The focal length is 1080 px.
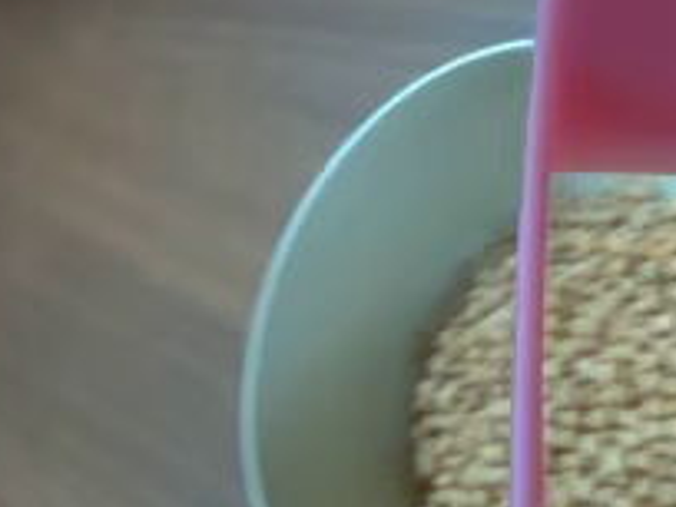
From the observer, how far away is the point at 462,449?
31.4 cm

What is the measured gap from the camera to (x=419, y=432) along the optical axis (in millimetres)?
334

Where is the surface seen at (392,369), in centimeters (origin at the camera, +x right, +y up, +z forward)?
(1.9, -3.8, 34.7)

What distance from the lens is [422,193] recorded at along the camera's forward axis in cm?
33.3

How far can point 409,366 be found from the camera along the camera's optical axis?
348 mm

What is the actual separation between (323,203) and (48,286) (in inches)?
13.24

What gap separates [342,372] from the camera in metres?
0.34

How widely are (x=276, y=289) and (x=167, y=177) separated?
0.26 m

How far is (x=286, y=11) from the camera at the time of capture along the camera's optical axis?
0.54m

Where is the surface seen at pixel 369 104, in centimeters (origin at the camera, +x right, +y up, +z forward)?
(1.6, 6.4, 47.9)

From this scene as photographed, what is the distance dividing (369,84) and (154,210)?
5.82 inches

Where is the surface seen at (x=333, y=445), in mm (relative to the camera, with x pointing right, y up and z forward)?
(0, -59, 328)

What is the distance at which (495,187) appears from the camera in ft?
1.09

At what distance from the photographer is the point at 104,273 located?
23.19 inches

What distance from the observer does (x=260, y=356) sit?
1.065 ft
